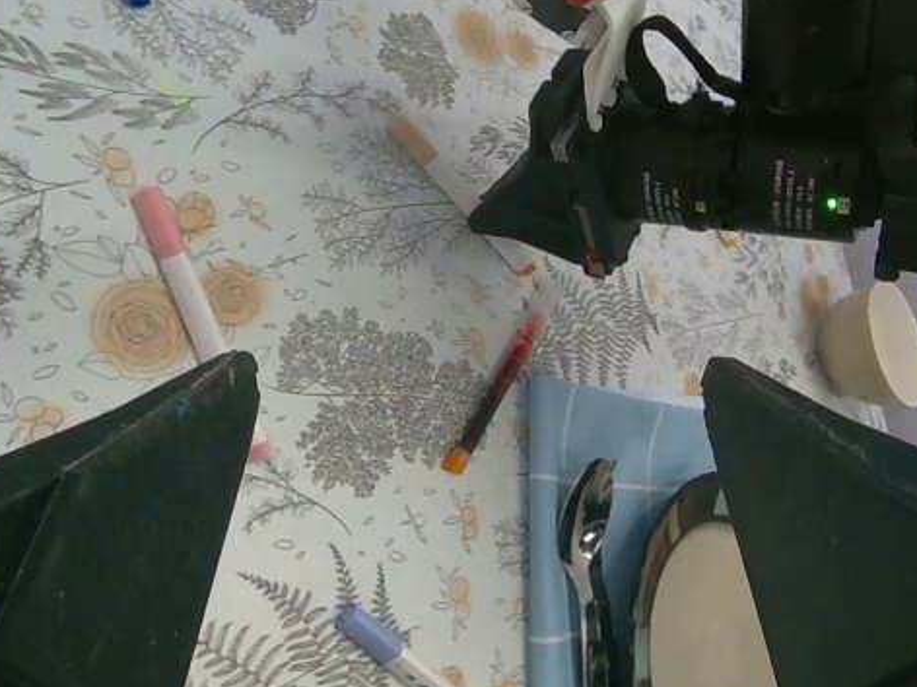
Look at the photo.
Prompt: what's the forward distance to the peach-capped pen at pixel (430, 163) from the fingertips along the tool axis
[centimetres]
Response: About 24.8 centimetres, forward only.

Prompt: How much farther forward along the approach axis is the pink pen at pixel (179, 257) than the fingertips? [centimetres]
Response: Estimated 12.8 centimetres.

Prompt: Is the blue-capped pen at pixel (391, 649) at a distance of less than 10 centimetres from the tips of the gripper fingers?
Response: no

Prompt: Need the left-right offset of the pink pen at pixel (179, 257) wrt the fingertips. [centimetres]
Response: 12.8 centimetres left, roughly.

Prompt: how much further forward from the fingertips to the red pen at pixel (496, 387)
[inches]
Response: 5.6 inches ahead.

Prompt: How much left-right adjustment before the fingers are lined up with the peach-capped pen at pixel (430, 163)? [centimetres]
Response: Should be 3.2 centimetres left.

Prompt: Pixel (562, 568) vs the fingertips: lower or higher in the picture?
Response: Pixel (562, 568) is lower in the picture.

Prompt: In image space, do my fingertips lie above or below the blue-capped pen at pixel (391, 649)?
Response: In the photo, the fingertips are above the blue-capped pen at pixel (391, 649).

